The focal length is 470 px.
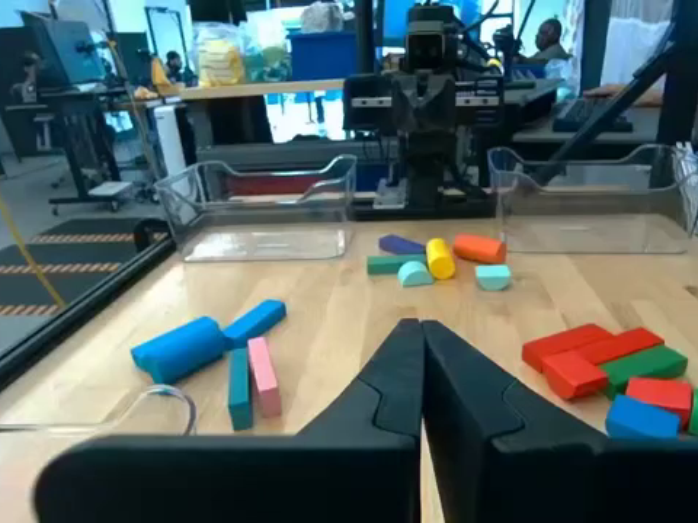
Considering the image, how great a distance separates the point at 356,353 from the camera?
40.1cm

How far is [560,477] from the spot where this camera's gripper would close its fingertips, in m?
0.068

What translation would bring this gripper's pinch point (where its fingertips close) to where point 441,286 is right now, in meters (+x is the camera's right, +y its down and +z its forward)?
(0.082, 0.007, 0.389)

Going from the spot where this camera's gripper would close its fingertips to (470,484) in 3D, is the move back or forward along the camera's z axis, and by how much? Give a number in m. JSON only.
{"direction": "back", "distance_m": 0.039}

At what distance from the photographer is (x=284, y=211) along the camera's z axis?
658mm

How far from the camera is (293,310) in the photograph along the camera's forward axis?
1.579 feet

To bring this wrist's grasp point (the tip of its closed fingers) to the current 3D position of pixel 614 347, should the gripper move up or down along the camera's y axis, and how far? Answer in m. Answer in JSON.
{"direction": "down", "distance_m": 0.047}

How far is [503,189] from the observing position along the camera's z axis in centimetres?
61.4

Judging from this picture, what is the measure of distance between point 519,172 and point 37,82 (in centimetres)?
419.2

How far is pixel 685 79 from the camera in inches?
26.84

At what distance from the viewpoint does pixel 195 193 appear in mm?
720

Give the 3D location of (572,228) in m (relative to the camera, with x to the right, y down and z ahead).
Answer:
(0.295, -0.043, 0.603)

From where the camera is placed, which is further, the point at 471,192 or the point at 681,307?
the point at 471,192

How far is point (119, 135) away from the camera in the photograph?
4170mm

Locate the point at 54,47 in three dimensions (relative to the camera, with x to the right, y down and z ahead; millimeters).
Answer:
(-2131, -1557, 3535)

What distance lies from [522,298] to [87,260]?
297.1cm

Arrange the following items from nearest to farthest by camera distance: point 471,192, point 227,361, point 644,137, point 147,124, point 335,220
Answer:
point 227,361
point 335,220
point 471,192
point 644,137
point 147,124

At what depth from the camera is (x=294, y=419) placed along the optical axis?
33.6cm

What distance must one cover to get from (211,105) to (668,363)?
7.679 ft

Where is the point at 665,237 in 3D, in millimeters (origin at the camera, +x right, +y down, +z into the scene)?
(391, -30, 555)

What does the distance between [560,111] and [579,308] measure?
109.2cm

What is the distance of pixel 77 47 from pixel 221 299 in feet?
13.387

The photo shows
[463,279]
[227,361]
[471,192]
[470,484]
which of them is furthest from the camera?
[471,192]

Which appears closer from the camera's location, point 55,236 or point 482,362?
point 482,362

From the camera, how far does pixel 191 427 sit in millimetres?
337

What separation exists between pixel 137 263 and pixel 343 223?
0.269 m

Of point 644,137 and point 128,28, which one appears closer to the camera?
point 644,137
